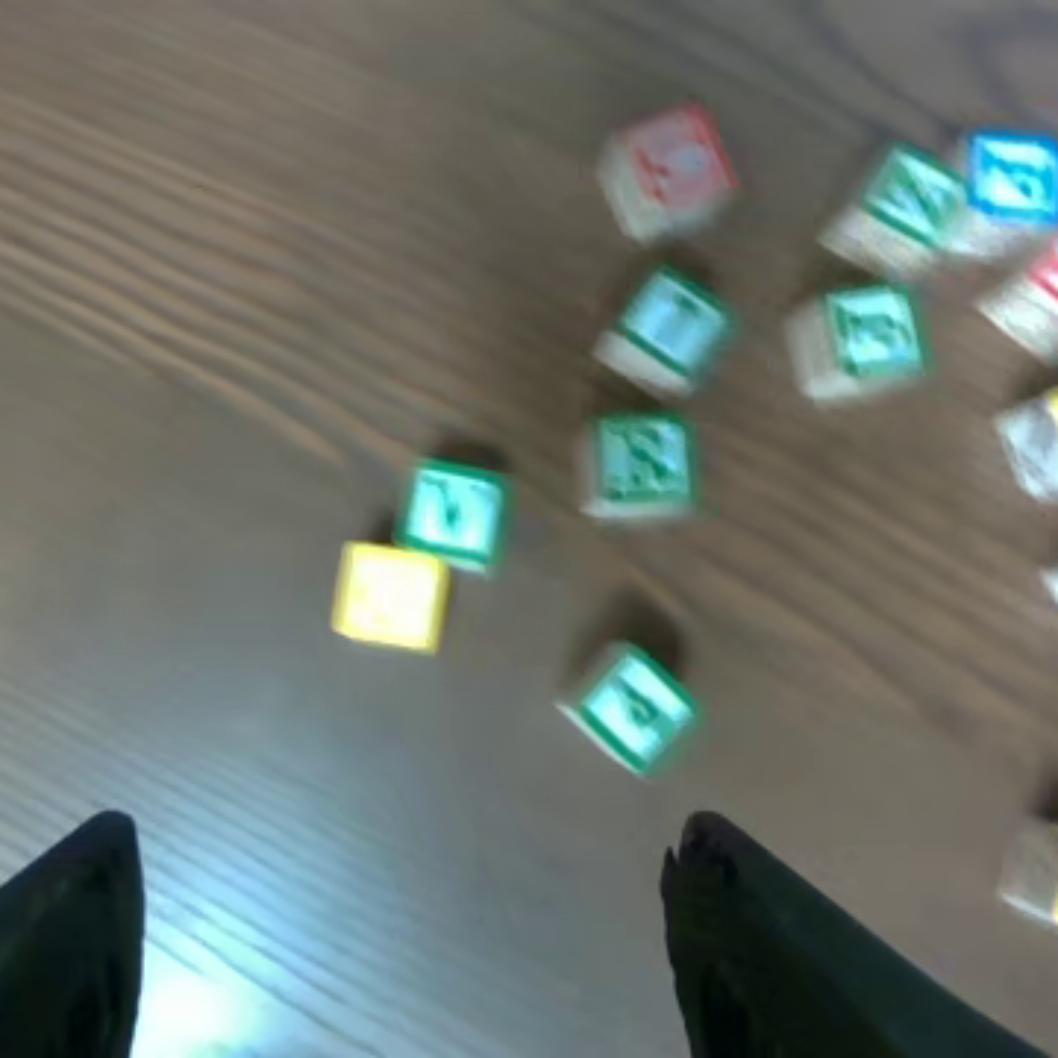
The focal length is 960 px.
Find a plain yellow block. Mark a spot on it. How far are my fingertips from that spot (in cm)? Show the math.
Where the fingertips would meet: pixel (388, 868), depth ≈ 9.5 cm
Plain yellow block: pixel (395, 583), depth ≈ 30.9 cm
Forward = object depth - fingertip depth = 30.9 - 9.5 = 21.4 cm
Right of the fingertips ≈ 0.0 cm
Down from the fingertips ≈ -1.7 cm
Distance = √(forward² + right² + down²) = √(21.4² + 0.0² + (-1.7)²) = 21.5 cm
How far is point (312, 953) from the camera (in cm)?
32.5
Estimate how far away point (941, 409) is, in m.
0.35
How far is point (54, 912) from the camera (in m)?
0.07
